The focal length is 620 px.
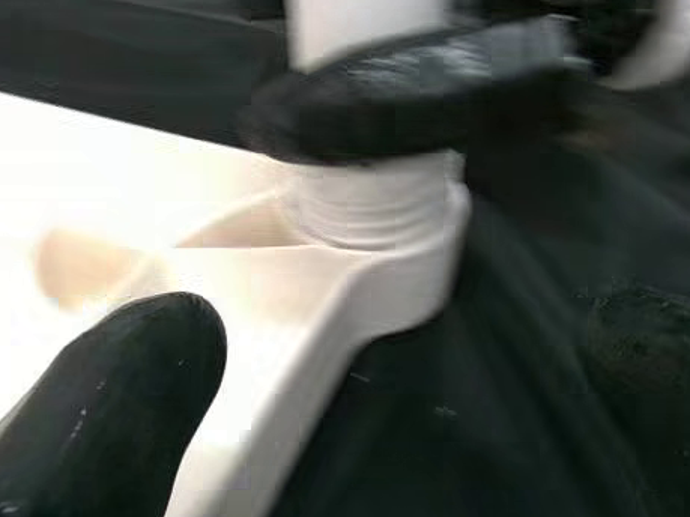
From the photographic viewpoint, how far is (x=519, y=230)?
0.731 feet

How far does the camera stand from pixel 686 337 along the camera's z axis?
0.247ft

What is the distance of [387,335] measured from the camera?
19.0cm

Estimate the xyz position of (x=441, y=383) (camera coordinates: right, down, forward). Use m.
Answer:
(0.028, 0.036, 0.173)

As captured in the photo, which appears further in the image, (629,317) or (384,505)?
(384,505)

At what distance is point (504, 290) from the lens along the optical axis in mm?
200

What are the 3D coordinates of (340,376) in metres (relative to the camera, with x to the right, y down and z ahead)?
(-0.001, 0.034, 0.178)

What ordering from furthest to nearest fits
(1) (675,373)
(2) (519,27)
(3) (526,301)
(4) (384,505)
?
1. (3) (526,301)
2. (4) (384,505)
3. (2) (519,27)
4. (1) (675,373)

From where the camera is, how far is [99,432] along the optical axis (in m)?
0.064

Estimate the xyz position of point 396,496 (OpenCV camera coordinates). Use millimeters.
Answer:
(13, 58, 149)

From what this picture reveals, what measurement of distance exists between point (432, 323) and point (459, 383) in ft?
0.081

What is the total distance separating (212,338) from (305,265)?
76 mm

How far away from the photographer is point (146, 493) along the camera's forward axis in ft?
0.231

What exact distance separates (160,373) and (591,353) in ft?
0.212

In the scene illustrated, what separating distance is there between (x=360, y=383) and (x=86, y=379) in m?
0.117

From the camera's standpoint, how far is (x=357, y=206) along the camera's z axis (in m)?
0.157

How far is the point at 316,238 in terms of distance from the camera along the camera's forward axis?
169mm

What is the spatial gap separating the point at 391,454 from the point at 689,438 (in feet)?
0.310

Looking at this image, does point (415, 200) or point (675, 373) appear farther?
point (415, 200)

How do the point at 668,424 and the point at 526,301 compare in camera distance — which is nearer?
the point at 668,424

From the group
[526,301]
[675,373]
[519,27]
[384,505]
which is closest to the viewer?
[675,373]

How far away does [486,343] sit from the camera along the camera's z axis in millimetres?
183
